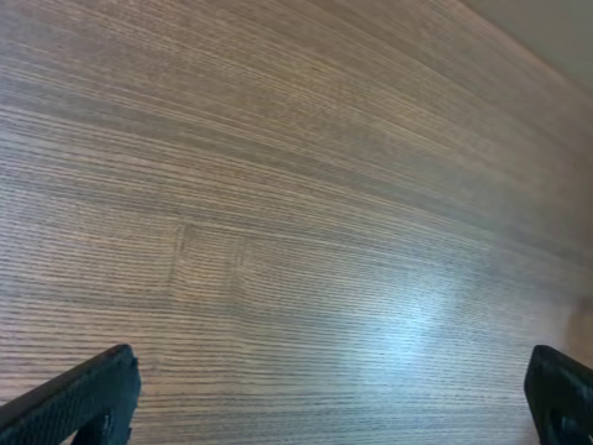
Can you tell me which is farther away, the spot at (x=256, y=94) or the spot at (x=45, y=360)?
The spot at (x=256, y=94)
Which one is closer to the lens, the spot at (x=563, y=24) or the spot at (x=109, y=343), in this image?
The spot at (x=109, y=343)
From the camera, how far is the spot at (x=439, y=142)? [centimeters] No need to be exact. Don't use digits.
Thirty-four centimetres
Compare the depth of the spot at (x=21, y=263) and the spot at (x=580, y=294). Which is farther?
The spot at (x=580, y=294)
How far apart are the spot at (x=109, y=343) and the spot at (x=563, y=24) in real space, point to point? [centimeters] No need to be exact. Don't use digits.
Fifty centimetres
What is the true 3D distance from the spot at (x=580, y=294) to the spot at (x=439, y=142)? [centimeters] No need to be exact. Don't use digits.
Twenty-five centimetres
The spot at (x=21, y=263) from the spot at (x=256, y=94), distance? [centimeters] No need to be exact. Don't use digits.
Sixteen centimetres
